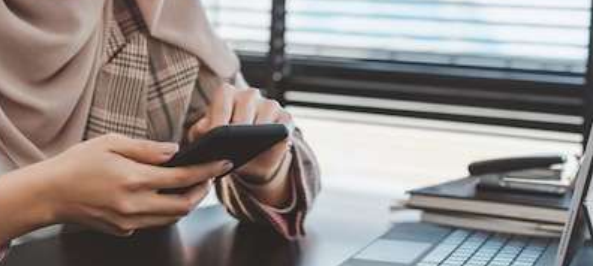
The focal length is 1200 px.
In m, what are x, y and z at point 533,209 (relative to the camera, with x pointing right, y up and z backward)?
(0.32, -0.11, -1.66)

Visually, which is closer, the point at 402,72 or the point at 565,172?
the point at 565,172

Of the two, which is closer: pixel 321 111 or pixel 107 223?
pixel 107 223

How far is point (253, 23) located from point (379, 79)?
1.06 ft

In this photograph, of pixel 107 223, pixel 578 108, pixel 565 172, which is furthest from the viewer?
pixel 578 108

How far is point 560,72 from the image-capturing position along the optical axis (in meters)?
2.28

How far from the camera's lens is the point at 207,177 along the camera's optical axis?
127 cm

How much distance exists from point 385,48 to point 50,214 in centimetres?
128

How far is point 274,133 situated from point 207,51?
1.80 feet

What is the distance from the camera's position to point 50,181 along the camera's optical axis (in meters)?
1.25

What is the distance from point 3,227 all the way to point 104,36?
0.55 meters

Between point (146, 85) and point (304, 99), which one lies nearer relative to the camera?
point (146, 85)

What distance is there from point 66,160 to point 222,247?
320 mm

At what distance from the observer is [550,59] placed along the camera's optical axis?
2.30m

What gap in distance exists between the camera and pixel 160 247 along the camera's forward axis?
4.87 feet

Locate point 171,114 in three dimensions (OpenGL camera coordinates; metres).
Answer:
(-0.18, 0.03, -1.74)

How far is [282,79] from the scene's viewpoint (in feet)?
8.23

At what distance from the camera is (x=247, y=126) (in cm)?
123

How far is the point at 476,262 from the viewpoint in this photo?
1.44 metres

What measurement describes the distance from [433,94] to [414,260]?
3.19 ft

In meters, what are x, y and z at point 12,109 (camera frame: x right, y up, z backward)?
(-0.38, 0.03, -1.57)

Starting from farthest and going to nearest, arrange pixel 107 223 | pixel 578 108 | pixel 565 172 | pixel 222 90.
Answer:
pixel 578 108, pixel 565 172, pixel 222 90, pixel 107 223

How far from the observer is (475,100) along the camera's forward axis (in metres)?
2.33
